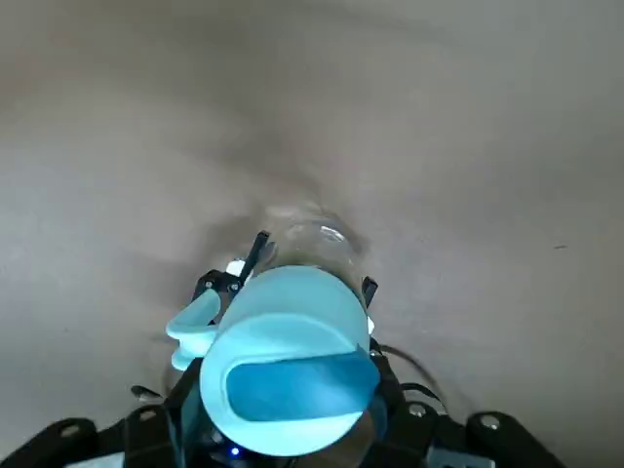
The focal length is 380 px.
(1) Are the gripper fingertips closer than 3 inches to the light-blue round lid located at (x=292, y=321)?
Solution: yes
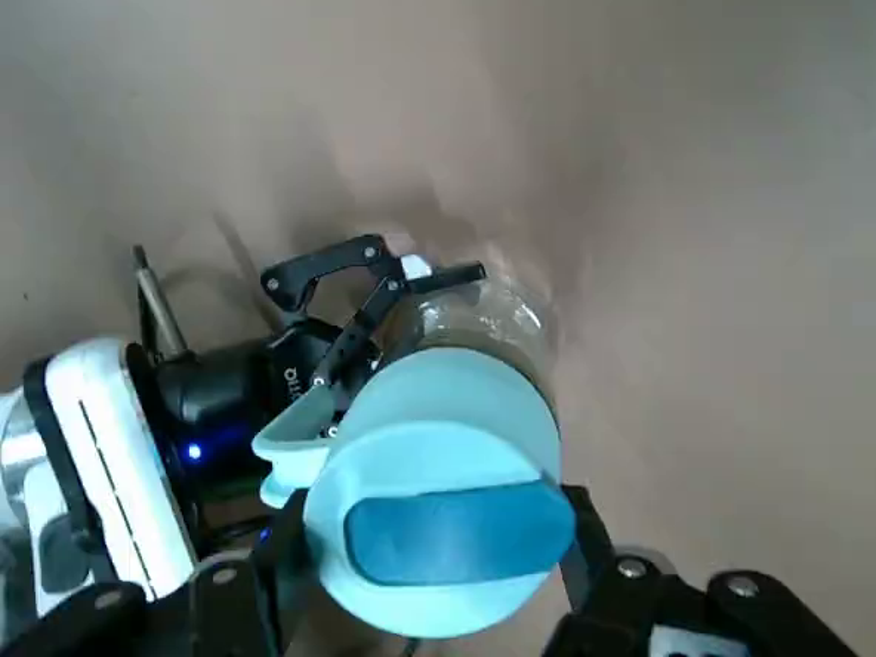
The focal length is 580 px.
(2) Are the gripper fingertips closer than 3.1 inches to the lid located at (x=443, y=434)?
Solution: yes
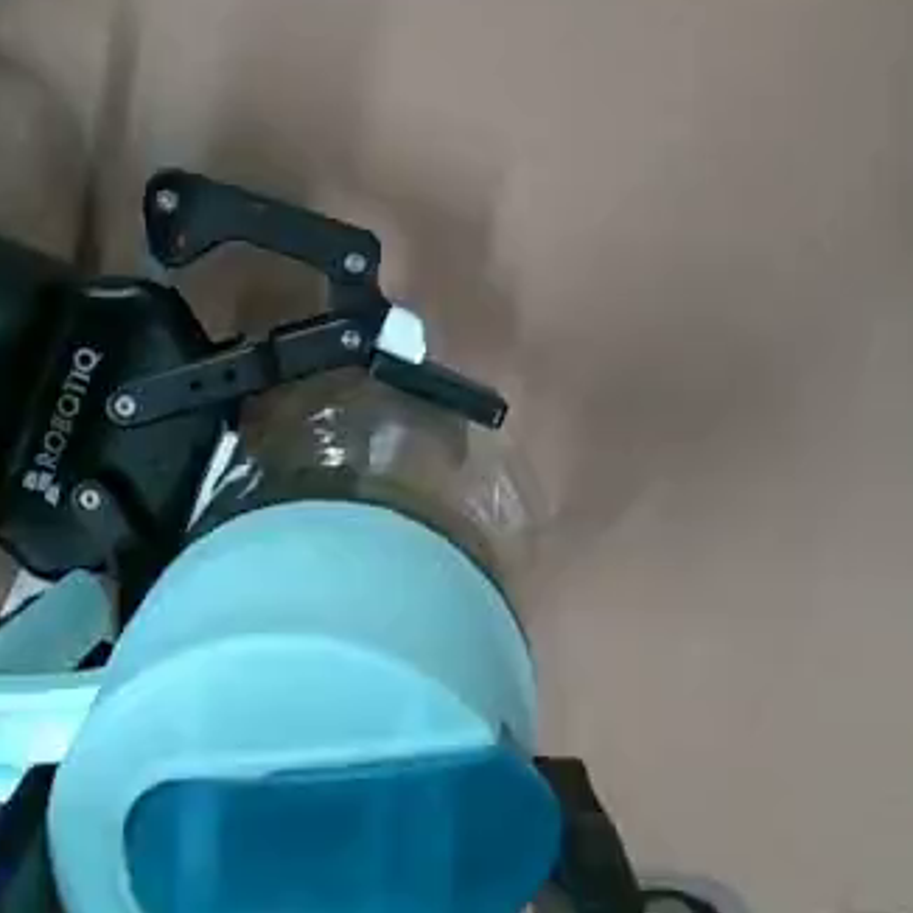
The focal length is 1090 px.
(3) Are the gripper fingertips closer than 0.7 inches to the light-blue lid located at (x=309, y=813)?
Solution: no
